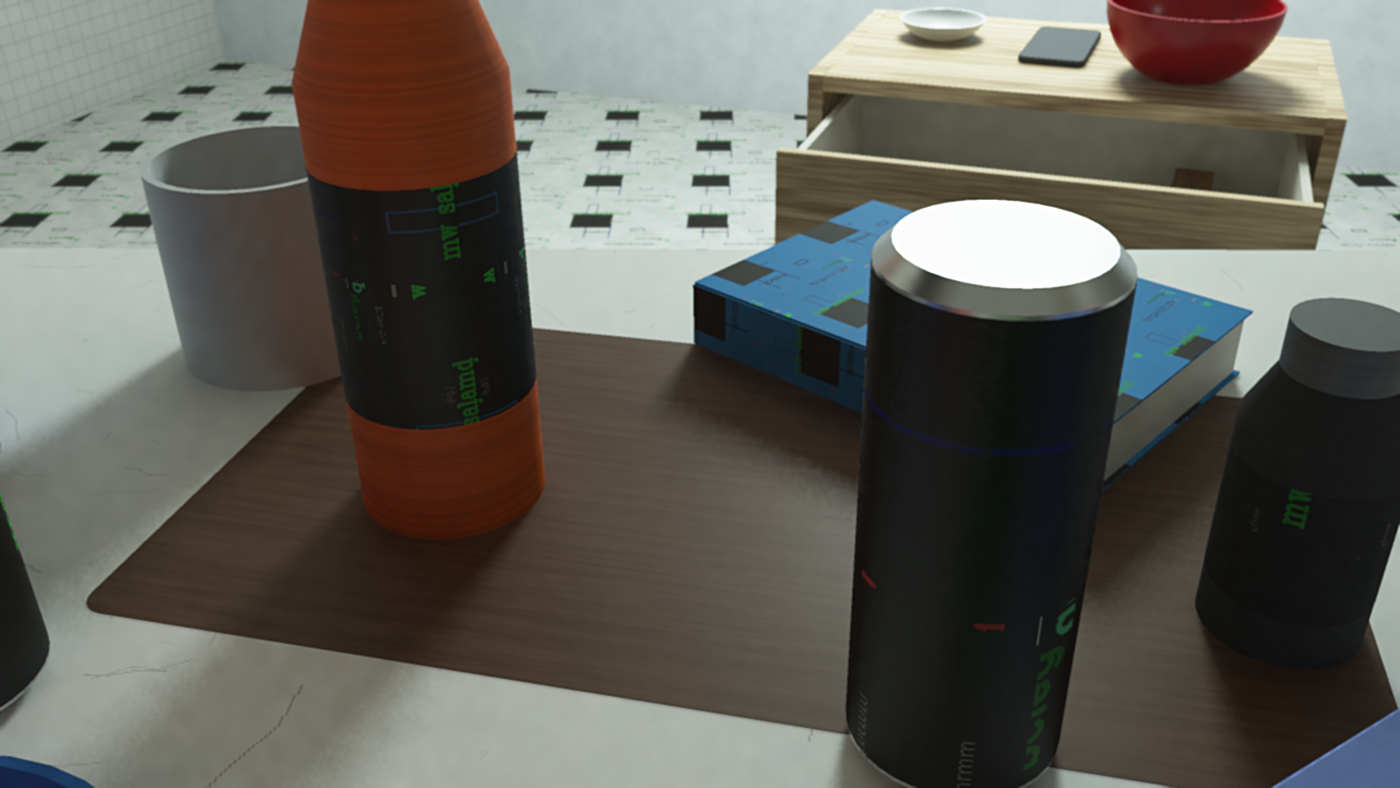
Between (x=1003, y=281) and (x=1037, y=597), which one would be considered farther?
(x=1037, y=597)

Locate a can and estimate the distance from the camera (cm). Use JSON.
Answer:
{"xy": [980, 485], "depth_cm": 25.7}

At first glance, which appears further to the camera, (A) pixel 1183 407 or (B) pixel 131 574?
(A) pixel 1183 407

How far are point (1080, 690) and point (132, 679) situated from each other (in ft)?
0.834

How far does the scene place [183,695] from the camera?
1.117ft

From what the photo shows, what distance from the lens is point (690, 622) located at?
14.31 inches

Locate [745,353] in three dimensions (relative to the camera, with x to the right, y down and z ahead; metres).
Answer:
(0.018, -0.016, 0.496)

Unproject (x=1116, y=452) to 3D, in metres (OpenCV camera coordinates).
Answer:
(0.137, 0.019, 0.421)

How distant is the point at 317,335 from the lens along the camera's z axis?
482 mm

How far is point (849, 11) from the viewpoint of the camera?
3.253m

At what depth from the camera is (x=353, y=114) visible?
334 mm

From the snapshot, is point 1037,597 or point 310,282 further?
point 310,282

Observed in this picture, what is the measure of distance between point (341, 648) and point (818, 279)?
238 mm

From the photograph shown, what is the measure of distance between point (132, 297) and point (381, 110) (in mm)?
284

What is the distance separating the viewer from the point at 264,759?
32.0 cm

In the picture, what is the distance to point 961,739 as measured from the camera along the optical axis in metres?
0.291

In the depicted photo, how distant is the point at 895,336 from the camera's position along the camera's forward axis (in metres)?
0.255

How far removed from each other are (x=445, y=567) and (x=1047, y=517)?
19.6 centimetres
